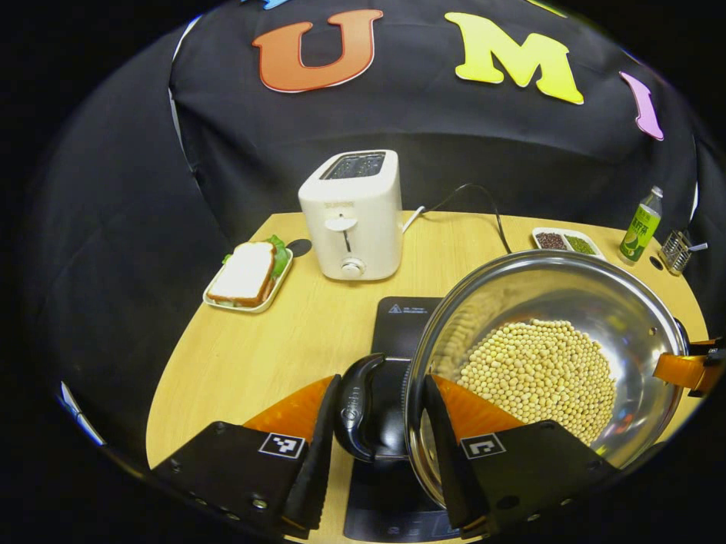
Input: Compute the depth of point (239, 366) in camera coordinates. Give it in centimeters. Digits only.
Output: 26.8
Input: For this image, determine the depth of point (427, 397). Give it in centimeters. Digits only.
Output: 10.5
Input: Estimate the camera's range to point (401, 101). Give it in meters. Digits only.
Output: 0.390
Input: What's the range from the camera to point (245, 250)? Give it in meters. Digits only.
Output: 0.378
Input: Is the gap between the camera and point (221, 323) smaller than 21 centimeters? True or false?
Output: False.
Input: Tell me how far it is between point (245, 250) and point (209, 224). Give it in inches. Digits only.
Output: 13.3
